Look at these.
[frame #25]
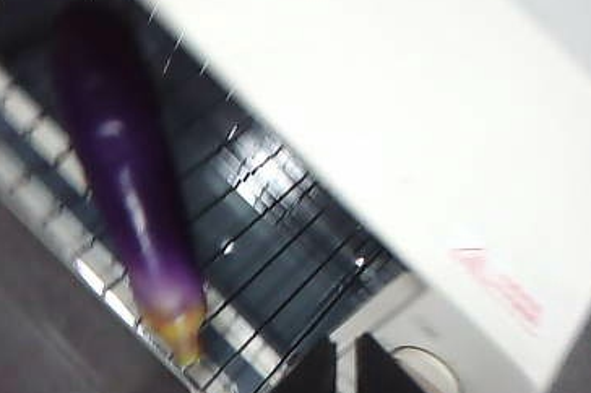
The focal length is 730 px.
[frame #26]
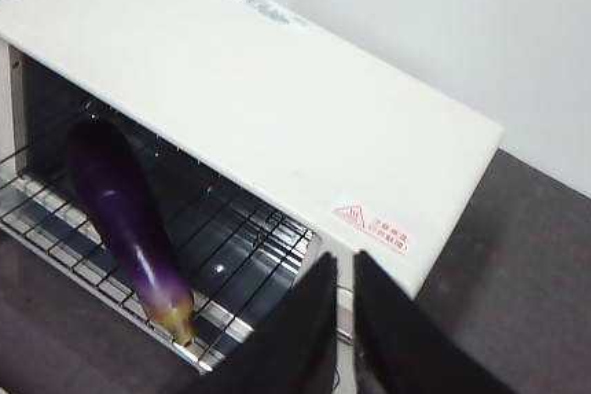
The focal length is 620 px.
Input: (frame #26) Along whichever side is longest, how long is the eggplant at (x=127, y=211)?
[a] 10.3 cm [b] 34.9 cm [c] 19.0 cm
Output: c
